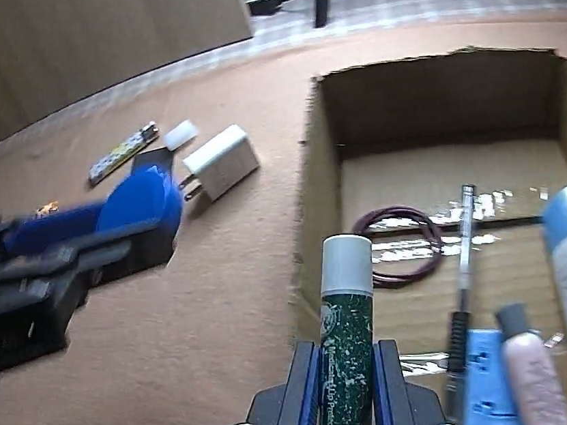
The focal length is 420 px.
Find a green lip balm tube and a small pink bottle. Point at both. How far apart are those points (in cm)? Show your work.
Green lip balm tube: pixel (344, 353), depth ~ 11.5 cm
Small pink bottle: pixel (536, 389), depth ~ 16.3 cm
Difference across the image ~ 9.0 cm
Depth difference = 16.3 - 11.5 = 4.8 cm
Total distance = sqrt(difference across the image**2 + depth difference**2) = sqrt(9.0**2 + 4.8**2) = 10.2 cm
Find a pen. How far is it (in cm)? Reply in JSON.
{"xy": [462, 277], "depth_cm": 22.4}
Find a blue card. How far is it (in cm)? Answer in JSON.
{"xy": [486, 386], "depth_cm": 18.6}
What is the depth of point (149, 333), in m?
0.260
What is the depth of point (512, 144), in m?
0.266
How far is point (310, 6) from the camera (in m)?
0.454
